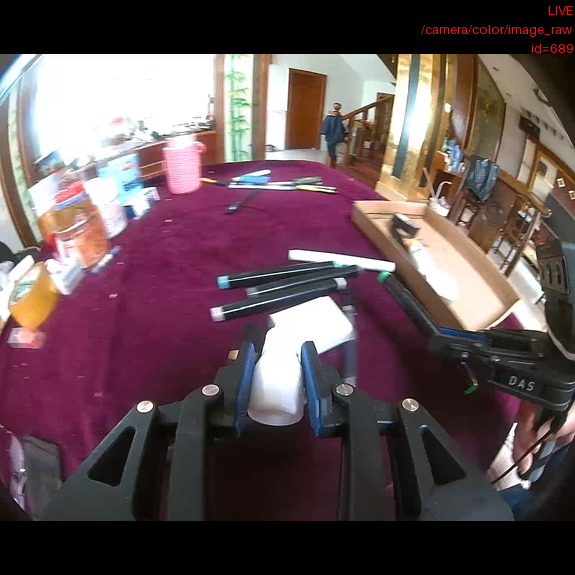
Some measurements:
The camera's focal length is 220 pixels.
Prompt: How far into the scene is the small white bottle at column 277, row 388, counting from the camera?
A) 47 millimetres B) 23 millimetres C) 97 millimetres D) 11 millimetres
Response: C) 97 millimetres

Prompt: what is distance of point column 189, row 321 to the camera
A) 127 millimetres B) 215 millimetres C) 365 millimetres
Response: B) 215 millimetres

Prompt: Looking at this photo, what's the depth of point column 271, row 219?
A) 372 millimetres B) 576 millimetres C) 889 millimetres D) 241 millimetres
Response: A) 372 millimetres

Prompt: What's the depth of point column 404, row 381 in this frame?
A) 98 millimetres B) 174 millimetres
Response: B) 174 millimetres

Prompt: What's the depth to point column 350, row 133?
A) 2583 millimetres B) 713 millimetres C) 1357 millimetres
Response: A) 2583 millimetres

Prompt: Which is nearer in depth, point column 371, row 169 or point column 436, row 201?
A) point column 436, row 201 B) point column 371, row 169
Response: A) point column 436, row 201

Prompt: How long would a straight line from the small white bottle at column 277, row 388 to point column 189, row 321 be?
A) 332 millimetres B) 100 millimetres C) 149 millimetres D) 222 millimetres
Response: C) 149 millimetres

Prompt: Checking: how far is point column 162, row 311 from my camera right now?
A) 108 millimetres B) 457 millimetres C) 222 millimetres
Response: C) 222 millimetres

